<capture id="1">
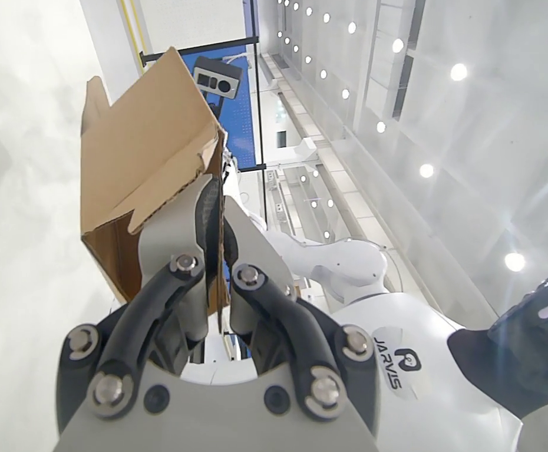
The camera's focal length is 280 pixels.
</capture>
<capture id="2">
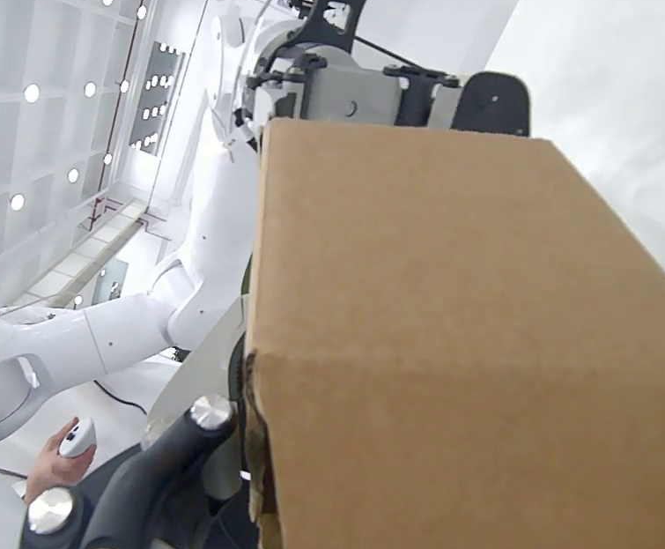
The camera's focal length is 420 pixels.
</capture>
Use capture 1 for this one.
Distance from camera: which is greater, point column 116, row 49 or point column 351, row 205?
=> point column 351, row 205
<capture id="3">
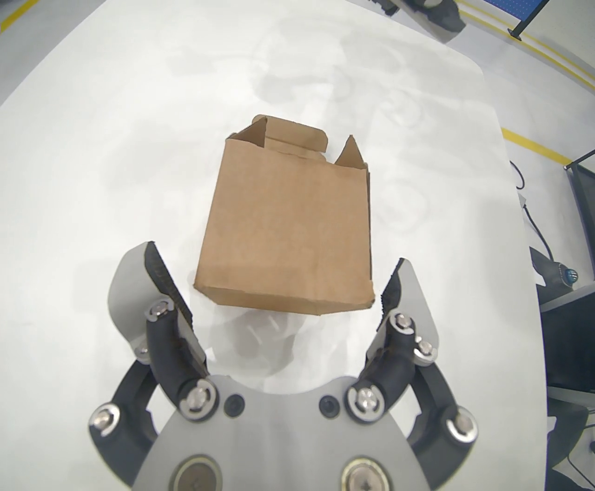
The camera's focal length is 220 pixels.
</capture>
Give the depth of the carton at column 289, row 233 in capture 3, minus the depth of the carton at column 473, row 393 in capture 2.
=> 0.04 m
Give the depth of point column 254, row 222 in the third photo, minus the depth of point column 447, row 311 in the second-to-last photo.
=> 0.03 m
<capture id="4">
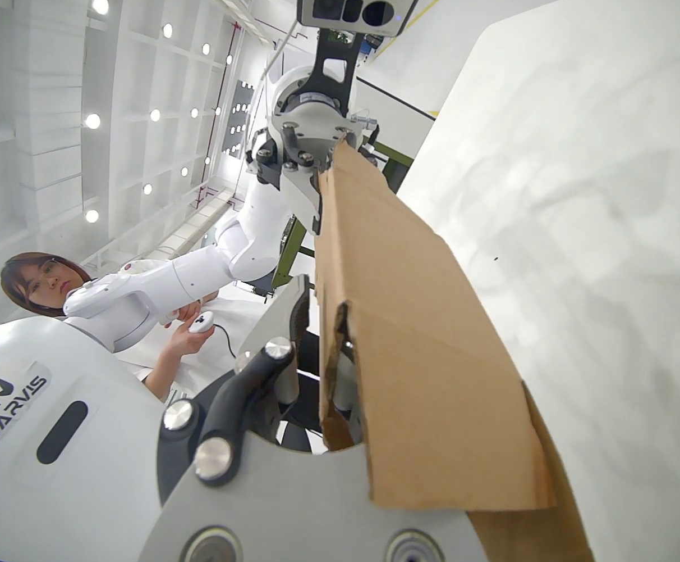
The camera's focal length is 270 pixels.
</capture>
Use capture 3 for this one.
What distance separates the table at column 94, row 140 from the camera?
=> 0.19 m
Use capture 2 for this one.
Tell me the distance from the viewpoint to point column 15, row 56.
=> 4.14 m
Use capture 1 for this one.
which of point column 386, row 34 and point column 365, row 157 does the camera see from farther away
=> point column 365, row 157
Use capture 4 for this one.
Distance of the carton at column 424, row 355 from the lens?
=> 0.07 m
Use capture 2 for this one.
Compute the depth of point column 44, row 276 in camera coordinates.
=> 5.77 m
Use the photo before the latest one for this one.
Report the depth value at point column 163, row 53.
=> 0.24 m
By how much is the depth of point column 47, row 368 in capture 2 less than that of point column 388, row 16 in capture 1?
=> 3.90 m
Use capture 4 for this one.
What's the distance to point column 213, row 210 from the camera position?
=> 6.28 m
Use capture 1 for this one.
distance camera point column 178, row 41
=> 2.52 m
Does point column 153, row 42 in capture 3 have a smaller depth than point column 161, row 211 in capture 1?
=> no
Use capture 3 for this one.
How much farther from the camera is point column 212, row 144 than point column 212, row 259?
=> 0.12 m
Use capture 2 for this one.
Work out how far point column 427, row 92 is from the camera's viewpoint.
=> 0.23 m
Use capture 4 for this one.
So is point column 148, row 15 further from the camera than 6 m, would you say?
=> no
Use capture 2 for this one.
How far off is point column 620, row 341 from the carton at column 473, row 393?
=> 0.03 m
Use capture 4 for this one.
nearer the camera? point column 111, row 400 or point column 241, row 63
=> point column 111, row 400
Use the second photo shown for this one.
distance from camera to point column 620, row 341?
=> 0.07 m
